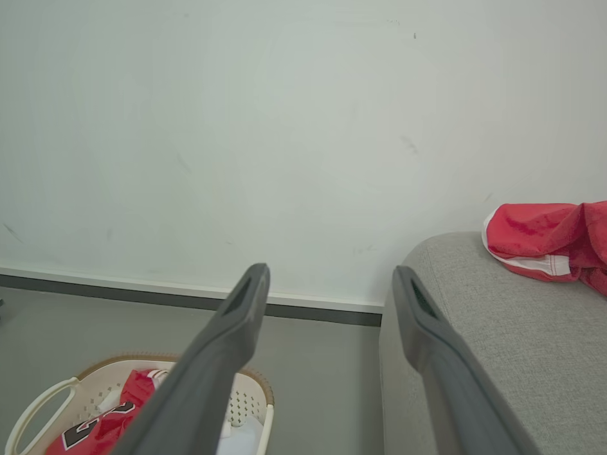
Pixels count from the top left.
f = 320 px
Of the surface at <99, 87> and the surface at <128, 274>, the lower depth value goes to the surface at <99, 87>.
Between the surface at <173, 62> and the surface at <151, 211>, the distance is 11.9 inches.
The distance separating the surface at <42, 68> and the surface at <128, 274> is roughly 17.8 inches.
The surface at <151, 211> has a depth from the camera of 27.8 inches.
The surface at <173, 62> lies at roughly 22.3 inches from the camera.
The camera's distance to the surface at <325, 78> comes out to 21.0 inches.
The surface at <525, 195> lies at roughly 21.7 inches from the camera.
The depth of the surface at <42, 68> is 24.0 inches.
